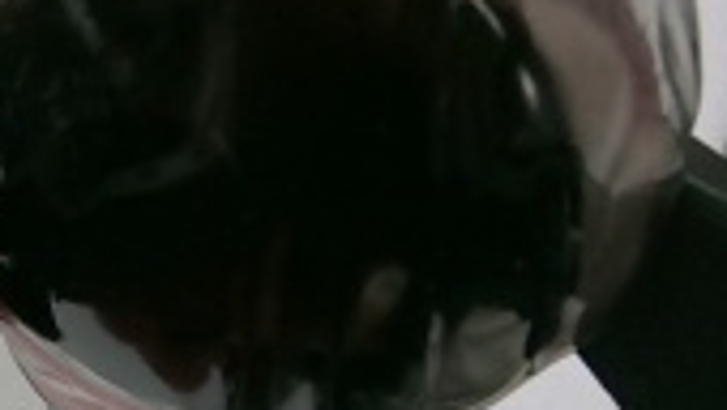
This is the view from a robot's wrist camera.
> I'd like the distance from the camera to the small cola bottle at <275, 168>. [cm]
The camera is 6.8 cm from the small cola bottle at <275, 168>.
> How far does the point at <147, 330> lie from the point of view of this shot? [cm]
About 7.2 cm from the camera.
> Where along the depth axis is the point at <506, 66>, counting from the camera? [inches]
Maybe 2.8 in.
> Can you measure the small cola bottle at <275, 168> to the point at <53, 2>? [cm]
Estimated: 2.1 cm.
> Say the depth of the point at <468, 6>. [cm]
Maybe 6.9 cm.
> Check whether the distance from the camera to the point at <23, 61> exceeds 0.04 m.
Yes
